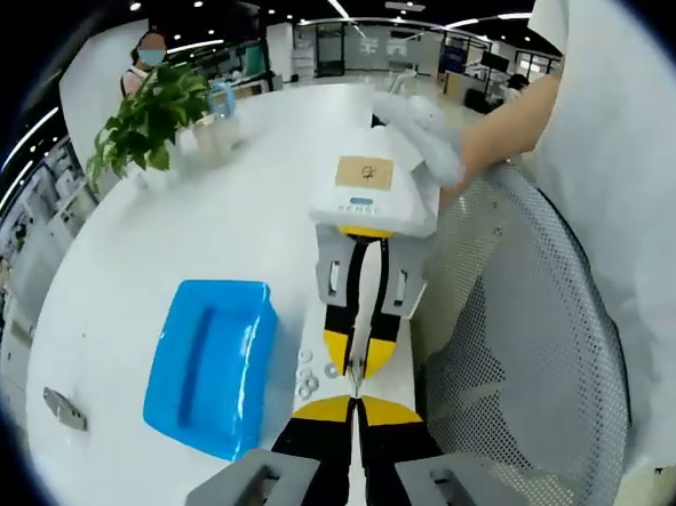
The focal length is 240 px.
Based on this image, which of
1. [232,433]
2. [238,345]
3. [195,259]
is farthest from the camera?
[195,259]

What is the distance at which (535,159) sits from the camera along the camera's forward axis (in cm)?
16.8

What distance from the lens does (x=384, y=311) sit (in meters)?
0.170

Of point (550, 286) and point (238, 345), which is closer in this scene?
point (550, 286)

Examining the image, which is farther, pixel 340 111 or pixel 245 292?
pixel 340 111

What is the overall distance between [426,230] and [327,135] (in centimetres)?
58.4

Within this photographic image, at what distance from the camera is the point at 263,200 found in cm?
41.6

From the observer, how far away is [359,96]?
949 mm

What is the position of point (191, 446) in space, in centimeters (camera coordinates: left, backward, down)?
(13.0, -12.5, 15.6)

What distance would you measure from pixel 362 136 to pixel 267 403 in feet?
0.782

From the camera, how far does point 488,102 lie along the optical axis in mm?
2749

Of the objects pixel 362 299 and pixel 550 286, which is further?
pixel 362 299

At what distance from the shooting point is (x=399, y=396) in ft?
0.638

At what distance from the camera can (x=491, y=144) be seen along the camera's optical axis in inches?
7.47

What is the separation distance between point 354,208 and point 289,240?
0.830ft

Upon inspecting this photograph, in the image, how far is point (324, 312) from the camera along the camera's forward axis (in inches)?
10.36

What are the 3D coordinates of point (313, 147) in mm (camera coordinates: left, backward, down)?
(62, -548, -258)

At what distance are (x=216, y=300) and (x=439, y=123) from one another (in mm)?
277

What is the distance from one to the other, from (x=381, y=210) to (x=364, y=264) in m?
0.208

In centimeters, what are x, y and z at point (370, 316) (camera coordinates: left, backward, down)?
(-3.5, -25.5, 7.0)

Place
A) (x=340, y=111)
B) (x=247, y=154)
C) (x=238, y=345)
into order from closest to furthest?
(x=238, y=345), (x=247, y=154), (x=340, y=111)

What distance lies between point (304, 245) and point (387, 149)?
0.810ft

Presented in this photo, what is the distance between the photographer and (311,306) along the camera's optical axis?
0.269m
